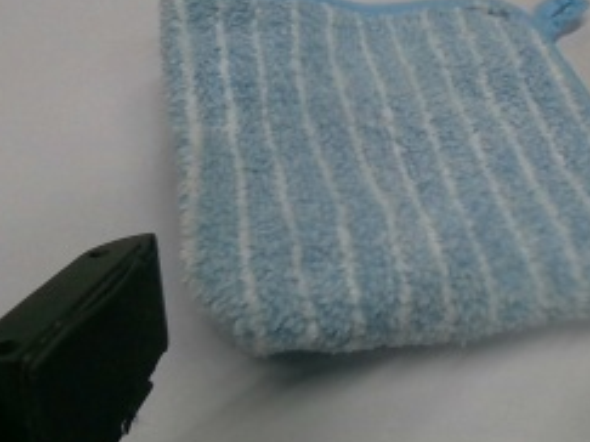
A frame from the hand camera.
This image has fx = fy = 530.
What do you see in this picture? I see a fluffy light blue cloth with white stripes lying on a pale surface, with a black gripper finger at the lower left.
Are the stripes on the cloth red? No, the stripes are white.
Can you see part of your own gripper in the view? Yes, at the lower left.
From this vantage point, how far off is the blue striped cloth located at (399, 163)? No need to be exact. 163 mm
Hey, which is nearer the camera, the spot at (566, 384) or the spot at (426, 115)? the spot at (566, 384)
How far is the spot at (566, 384) from the spot at (253, 30)? No need to be exact. 150 mm
